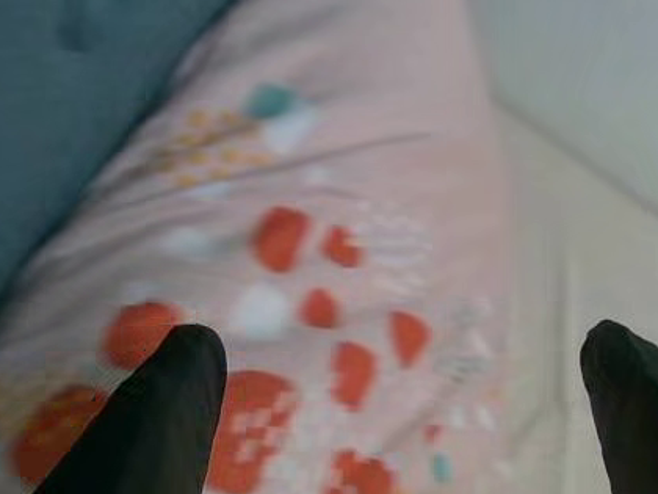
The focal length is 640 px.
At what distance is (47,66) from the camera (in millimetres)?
193

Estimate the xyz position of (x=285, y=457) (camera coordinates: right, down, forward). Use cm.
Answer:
(-1.5, 7.4, 22.2)

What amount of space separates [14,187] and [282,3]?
0.655 feet

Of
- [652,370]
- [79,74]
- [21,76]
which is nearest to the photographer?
[652,370]

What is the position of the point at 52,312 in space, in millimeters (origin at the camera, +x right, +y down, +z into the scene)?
(-100, 24, 234)

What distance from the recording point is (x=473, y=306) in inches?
14.78

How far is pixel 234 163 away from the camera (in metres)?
0.290

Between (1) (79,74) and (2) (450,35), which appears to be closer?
(1) (79,74)

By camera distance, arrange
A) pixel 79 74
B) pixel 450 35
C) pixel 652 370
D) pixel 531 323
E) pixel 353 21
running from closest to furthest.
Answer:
1. pixel 652 370
2. pixel 79 74
3. pixel 353 21
4. pixel 450 35
5. pixel 531 323

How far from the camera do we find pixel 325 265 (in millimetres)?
282

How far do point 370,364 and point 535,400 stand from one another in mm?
365

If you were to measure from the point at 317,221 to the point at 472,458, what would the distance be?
152 millimetres

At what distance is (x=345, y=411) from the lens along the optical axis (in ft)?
0.830

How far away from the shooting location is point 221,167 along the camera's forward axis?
0.936 feet

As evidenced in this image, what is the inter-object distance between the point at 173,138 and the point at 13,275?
8.9 cm

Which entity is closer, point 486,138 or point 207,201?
point 207,201

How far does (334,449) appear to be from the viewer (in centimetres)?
24.3

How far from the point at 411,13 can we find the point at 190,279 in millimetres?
282

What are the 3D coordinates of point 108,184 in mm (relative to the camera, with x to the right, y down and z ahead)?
(-92, -26, 272)

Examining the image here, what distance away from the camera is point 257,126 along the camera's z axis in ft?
1.015

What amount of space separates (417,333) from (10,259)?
0.591 feet

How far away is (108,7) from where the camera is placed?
0.211 metres

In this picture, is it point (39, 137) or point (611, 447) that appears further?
point (39, 137)
